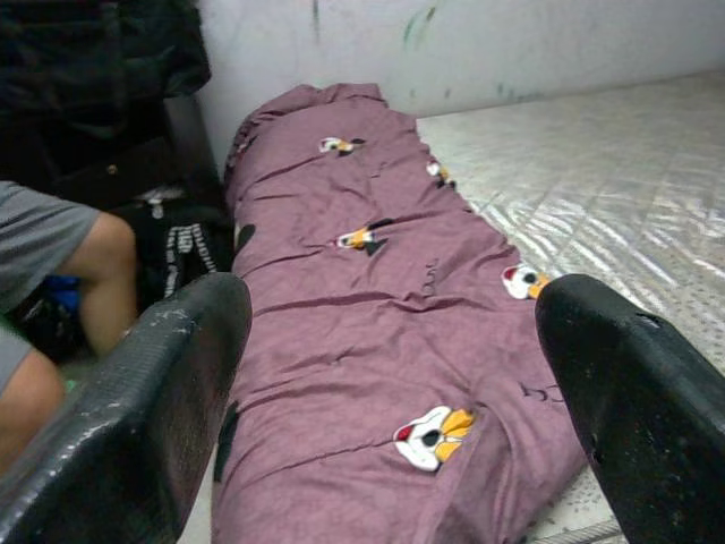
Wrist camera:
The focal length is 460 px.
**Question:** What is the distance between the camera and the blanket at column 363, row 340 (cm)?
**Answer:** The camera is 58.6 centimetres from the blanket at column 363, row 340.

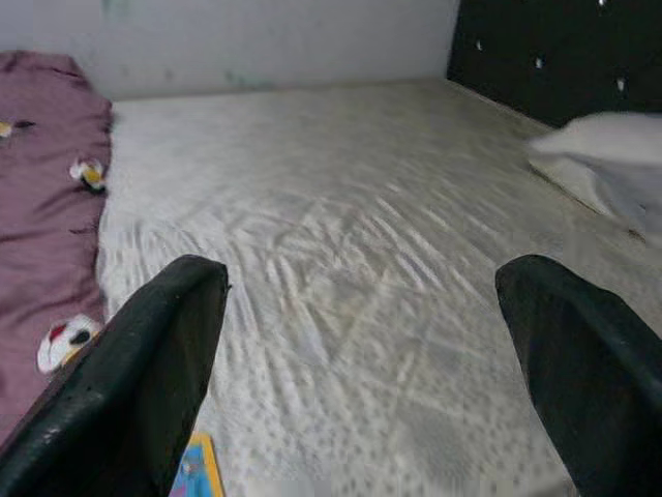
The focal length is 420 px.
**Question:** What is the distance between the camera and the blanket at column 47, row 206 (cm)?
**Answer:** The camera is 70.6 centimetres from the blanket at column 47, row 206.

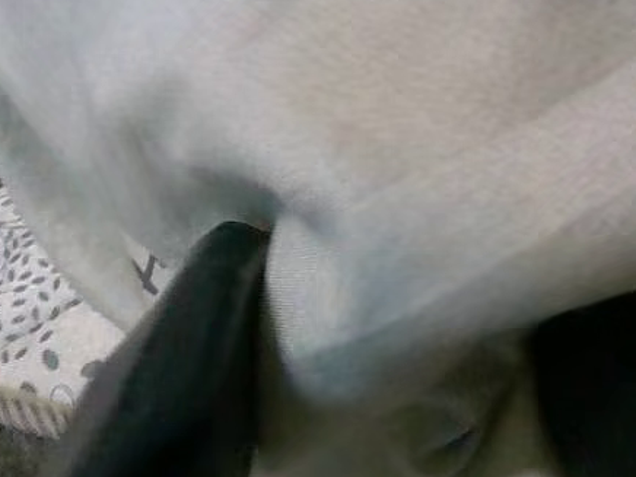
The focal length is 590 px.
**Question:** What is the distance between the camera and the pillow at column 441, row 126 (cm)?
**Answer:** The camera is 5.7 centimetres from the pillow at column 441, row 126.

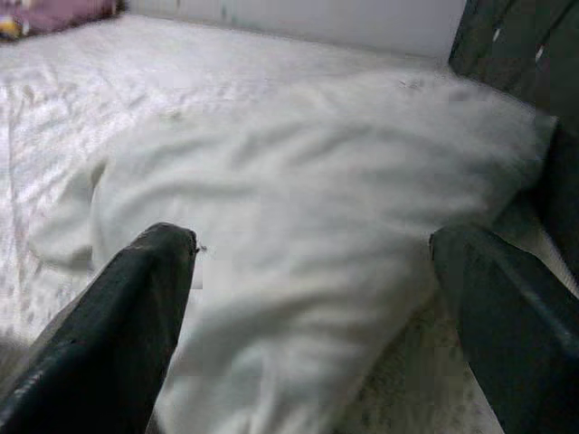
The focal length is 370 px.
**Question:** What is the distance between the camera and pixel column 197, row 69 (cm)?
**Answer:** The camera is 91.8 centimetres from pixel column 197, row 69.

